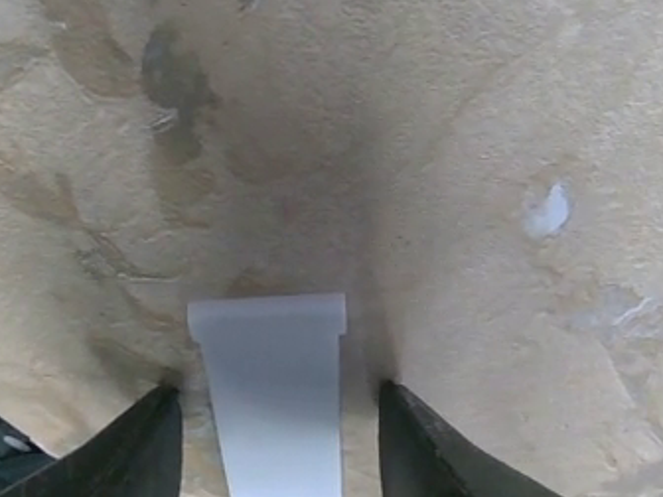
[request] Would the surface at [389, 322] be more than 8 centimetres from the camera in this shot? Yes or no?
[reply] yes
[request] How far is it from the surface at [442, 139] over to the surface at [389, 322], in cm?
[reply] 3.7 centimetres
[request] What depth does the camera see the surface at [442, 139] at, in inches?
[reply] 4.5 inches
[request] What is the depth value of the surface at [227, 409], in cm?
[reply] 14.7 centimetres
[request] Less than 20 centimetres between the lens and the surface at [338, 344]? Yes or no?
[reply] yes
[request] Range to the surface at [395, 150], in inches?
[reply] 4.5 inches
